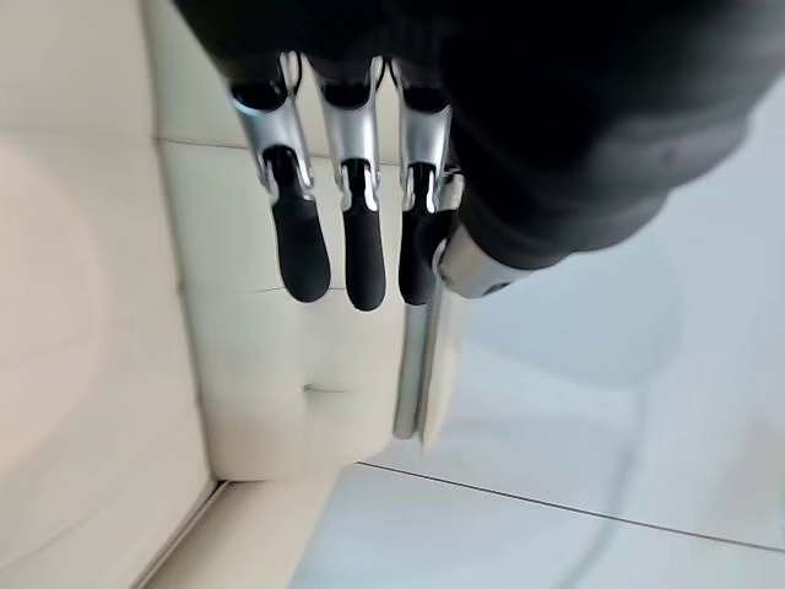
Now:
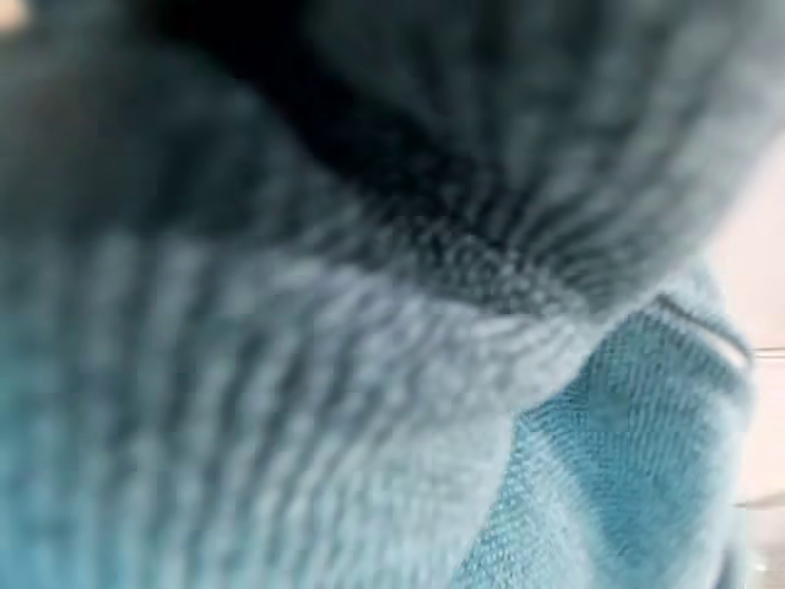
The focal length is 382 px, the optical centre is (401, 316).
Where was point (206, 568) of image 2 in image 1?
out of view
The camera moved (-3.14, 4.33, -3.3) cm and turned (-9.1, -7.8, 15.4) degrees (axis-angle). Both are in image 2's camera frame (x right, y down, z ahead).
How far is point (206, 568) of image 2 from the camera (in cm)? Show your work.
Match in image 1: out of view, so can't triangulate
Depth ≈ 6.4 cm
